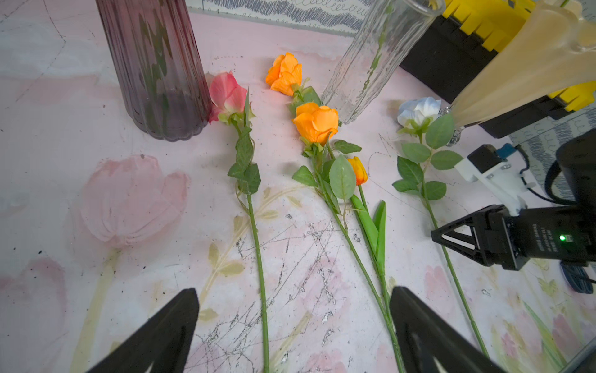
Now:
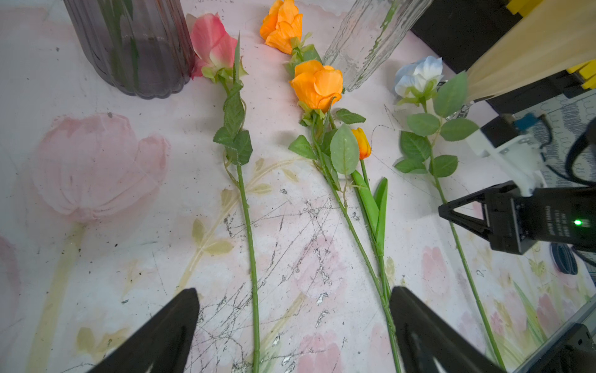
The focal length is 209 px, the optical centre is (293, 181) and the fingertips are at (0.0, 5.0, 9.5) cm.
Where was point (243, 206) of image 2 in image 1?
[253, 231]
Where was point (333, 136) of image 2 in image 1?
[332, 165]
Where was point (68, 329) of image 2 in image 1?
[103, 343]
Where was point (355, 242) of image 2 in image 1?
[357, 263]
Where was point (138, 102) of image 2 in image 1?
[165, 144]
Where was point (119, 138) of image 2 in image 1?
[149, 175]
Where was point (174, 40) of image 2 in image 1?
[196, 92]
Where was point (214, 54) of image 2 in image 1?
[228, 103]
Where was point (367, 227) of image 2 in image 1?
[368, 248]
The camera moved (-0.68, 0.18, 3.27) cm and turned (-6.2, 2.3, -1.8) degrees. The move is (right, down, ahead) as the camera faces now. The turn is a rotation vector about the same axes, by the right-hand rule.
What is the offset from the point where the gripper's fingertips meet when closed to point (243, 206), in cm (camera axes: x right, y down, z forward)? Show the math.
Match in image 1: (253, 231)
Lens distortion: small
Corrected for the turn = (253, 231) rotated by (6.2, -2.3, 1.8) degrees = (244, 207)
Disparity in x = 244 − 243 = 1 px, too small to triangulate
Depth ≈ 24.4 cm
Right of the camera ≈ -5.9 cm
Down from the camera ≈ 2.7 cm
From the fingertips = (right, down, depth) − fingertips = (-5.9, 2.7, 24.4) − (0.0, 5.0, 9.5) = (-5.9, -2.3, 14.9) cm
Between the fingers? no
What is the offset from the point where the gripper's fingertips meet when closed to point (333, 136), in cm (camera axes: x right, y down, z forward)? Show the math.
Match in image 1: (332, 165)
Lens distortion: small
Corrected for the turn = (332, 165) rotated by (6.2, -2.3, 1.8) degrees = (325, 143)
Disparity in x = 325 − 333 = -8 px, too small to triangulate
Depth ≈ 27.7 cm
Right of the camera ≈ 5.2 cm
Down from the camera ≈ -5.6 cm
From the fingertips = (right, down, depth) − fingertips = (5.2, -5.6, 27.7) − (0.0, 5.0, 9.5) = (5.2, -10.6, 18.2) cm
Between the fingers? no
